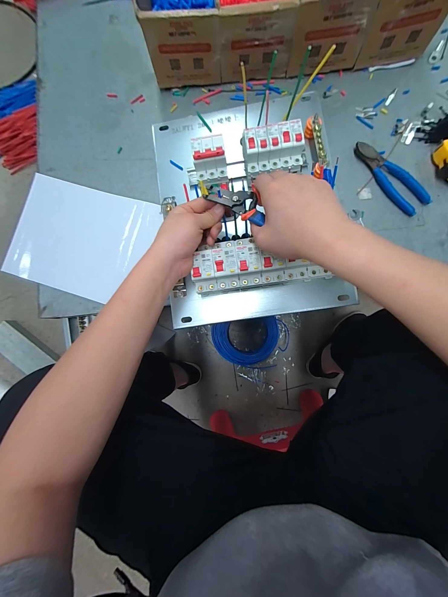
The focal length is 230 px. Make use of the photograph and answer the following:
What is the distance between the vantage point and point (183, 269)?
33.3 centimetres

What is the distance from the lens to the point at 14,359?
845 mm

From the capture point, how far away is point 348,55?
43.3cm

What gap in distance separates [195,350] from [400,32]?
89.9 cm

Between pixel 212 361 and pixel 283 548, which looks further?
pixel 212 361

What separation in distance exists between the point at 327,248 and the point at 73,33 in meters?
0.75

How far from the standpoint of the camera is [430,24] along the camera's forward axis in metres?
0.40

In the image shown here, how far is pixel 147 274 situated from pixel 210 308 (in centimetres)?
14.9

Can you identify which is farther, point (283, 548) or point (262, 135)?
point (262, 135)

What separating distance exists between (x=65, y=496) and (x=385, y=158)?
2.175 ft

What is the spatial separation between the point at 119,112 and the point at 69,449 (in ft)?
1.98

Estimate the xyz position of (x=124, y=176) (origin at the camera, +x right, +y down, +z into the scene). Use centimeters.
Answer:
(-20.0, -24.7, 46.7)

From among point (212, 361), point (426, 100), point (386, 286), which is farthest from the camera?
point (212, 361)

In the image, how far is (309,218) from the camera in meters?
0.26

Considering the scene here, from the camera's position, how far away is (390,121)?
442 mm

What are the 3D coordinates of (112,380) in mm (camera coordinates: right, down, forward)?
(-125, 93, 259)

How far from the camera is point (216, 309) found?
1.367 feet

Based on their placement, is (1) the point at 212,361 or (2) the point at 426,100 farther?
(1) the point at 212,361

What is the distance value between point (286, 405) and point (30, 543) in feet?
2.45

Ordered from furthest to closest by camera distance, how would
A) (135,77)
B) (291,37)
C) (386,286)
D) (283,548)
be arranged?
(135,77), (291,37), (283,548), (386,286)

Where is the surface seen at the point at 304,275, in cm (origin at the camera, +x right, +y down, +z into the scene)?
(12.6, -3.5, 36.0)

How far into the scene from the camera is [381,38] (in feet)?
1.35

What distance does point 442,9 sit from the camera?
38.1 cm
